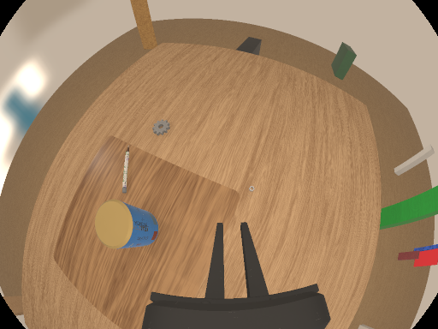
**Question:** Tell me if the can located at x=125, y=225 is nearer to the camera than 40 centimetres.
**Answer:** yep

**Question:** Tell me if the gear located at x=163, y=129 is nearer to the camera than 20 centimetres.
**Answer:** nope

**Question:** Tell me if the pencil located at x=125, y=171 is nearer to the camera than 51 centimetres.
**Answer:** yep

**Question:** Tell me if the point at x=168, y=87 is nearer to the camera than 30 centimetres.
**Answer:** nope

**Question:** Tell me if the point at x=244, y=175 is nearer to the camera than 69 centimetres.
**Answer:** yep

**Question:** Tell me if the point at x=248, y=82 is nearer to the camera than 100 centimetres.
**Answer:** yep

